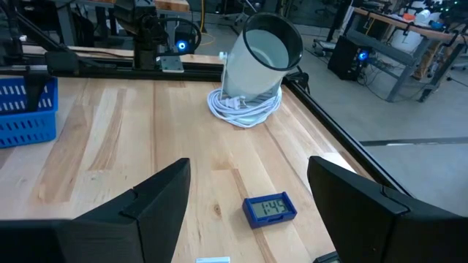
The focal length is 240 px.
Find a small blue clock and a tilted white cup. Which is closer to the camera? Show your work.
Small blue clock: at (270, 209), depth ≈ 30.5 cm
Tilted white cup: at (261, 62), depth ≈ 36.4 cm
Depths: 30.5 < 36.4
Answer: small blue clock
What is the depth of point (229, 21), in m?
4.39
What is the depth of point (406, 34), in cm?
282.3
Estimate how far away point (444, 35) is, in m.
2.48
